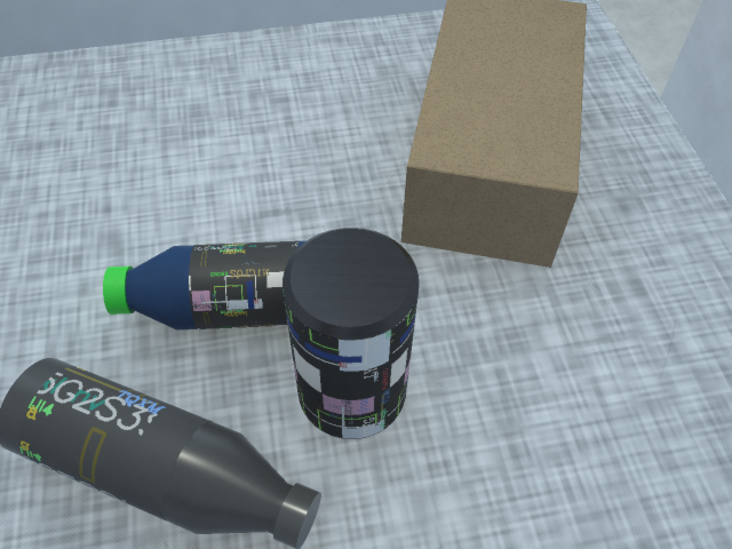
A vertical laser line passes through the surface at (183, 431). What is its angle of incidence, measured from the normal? 22 deg
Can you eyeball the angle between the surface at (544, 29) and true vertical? 90 deg
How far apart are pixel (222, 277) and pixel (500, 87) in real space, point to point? 0.229 metres
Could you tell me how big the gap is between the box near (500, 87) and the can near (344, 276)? 0.088 metres
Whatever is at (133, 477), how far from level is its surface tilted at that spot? 45 deg
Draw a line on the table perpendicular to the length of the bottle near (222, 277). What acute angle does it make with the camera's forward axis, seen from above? 3 deg
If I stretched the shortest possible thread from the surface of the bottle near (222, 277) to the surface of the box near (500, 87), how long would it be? 0.059 metres
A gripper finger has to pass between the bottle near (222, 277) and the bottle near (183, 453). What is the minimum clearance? 0.042 metres
